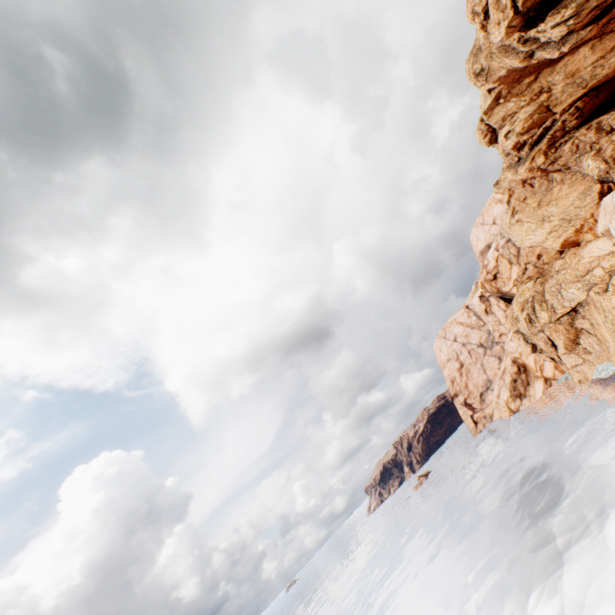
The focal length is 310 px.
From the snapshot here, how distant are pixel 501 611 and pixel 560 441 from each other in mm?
22161

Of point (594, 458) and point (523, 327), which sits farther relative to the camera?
point (523, 327)

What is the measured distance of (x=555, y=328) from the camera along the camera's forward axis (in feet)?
160

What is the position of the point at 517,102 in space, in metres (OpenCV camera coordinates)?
(24.30, -23.75, 35.59)

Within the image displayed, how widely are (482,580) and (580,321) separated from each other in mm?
38696

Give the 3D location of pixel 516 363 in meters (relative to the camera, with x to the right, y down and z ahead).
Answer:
(45.84, 12.33, 67.44)

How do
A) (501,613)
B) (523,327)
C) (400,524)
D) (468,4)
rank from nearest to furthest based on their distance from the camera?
(501,613), (468,4), (523,327), (400,524)

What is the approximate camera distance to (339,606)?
6531 centimetres

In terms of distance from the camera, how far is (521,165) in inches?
1686

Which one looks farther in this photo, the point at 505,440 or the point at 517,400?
the point at 517,400

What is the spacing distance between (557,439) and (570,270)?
2605 centimetres

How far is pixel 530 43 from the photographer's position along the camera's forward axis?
84.3ft

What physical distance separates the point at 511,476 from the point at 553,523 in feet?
57.9

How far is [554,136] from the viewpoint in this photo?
122 ft

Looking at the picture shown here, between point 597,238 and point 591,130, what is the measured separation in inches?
695

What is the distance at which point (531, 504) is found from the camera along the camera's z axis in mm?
30781

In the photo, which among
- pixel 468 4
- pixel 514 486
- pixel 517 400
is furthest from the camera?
pixel 517 400

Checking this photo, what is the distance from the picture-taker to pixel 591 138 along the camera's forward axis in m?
35.5

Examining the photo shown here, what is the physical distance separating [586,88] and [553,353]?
125 feet

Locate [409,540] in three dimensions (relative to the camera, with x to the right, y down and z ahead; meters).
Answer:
(19.62, 44.66, 58.94)

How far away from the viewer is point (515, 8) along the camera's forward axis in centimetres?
2177

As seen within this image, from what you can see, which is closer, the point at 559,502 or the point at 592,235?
the point at 559,502

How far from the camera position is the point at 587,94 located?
33.4m
